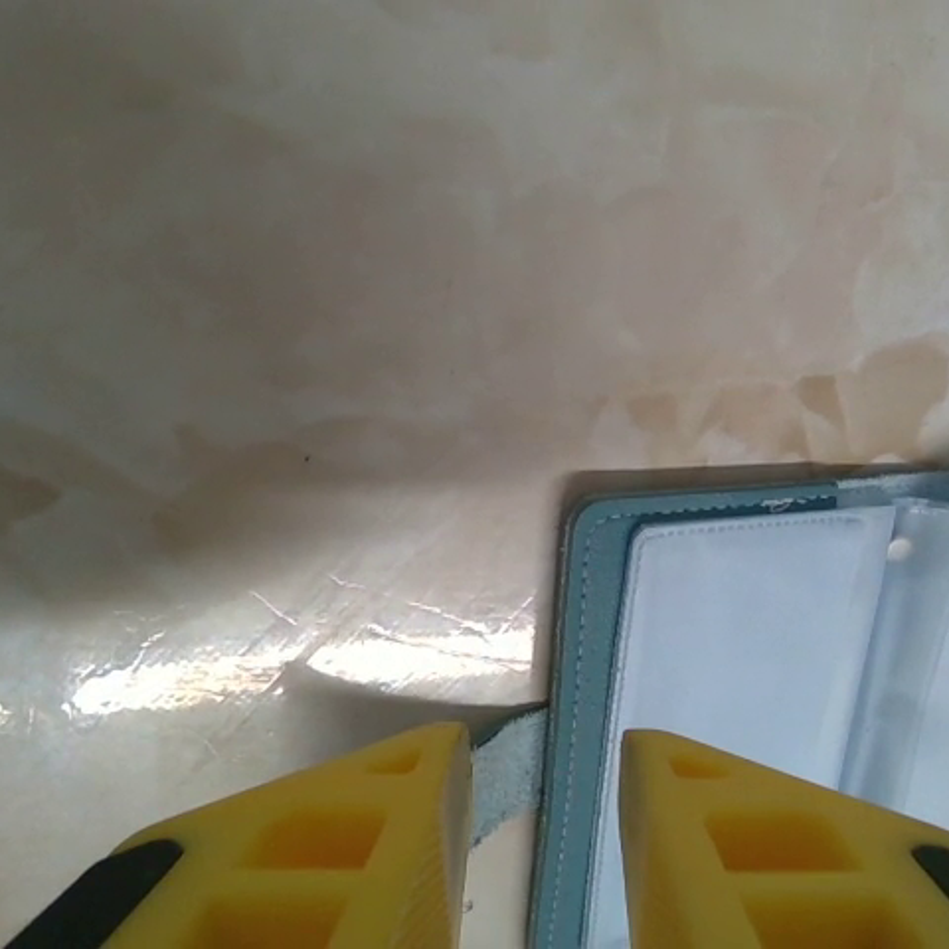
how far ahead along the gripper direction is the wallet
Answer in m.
0.064
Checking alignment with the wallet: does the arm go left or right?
right
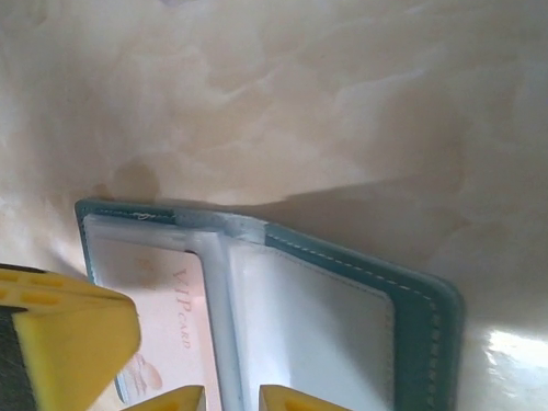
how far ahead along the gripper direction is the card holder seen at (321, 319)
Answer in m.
0.036
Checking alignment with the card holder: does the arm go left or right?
right
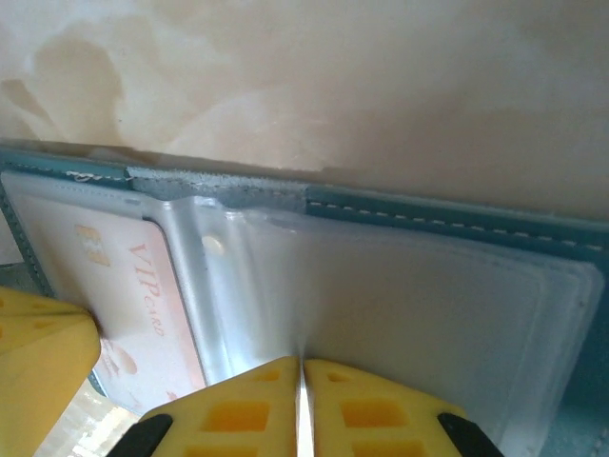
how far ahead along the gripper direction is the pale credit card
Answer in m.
0.016
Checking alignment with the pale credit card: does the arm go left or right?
left
